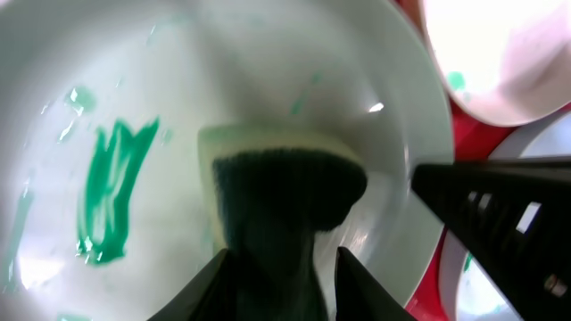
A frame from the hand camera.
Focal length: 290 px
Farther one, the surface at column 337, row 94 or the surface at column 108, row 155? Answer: the surface at column 337, row 94
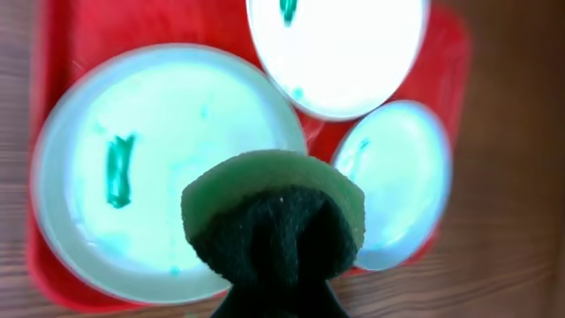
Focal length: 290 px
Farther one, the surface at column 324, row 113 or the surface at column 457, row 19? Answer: the surface at column 457, row 19
